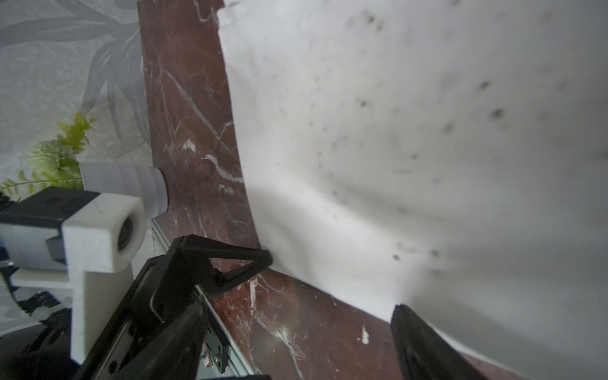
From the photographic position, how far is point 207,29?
0.227m

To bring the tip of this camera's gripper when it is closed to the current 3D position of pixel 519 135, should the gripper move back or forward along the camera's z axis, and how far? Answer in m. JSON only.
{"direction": "back", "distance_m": 0.020}

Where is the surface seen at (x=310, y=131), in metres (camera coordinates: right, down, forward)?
(0.009, -0.034, 0.131)

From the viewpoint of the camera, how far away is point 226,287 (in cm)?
20.9

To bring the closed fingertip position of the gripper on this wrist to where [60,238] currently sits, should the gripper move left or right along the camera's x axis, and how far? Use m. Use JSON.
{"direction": "left", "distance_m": 0.106}

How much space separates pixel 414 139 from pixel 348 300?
108mm

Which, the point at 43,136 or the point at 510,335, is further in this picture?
the point at 43,136

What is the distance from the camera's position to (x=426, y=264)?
0.339 feet

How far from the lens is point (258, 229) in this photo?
208 mm

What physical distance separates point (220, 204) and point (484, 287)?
254 mm

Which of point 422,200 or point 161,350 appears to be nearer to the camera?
point 161,350

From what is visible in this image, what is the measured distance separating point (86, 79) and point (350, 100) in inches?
22.08

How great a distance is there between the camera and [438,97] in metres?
0.088

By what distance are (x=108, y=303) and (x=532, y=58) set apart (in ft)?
0.757

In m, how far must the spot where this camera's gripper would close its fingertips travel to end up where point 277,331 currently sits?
0.155

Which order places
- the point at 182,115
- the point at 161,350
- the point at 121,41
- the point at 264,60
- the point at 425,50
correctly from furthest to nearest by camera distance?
1. the point at 121,41
2. the point at 182,115
3. the point at 264,60
4. the point at 425,50
5. the point at 161,350

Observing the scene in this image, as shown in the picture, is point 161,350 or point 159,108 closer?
point 161,350

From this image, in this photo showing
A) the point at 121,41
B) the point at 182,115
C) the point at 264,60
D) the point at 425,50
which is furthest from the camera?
the point at 121,41

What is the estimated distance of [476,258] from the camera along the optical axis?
8.8 cm

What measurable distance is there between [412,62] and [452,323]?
11.3 centimetres

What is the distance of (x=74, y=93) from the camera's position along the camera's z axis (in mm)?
414

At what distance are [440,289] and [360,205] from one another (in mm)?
52

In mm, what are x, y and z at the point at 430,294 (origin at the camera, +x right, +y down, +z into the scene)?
(66, 47, 104)

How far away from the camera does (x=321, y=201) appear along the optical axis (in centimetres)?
13.7

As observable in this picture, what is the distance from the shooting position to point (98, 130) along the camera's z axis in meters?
0.454

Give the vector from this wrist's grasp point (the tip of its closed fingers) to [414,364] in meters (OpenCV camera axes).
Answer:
(0.045, 0.010, -0.015)

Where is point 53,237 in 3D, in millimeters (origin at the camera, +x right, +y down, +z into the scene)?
(-110, 20, 96)
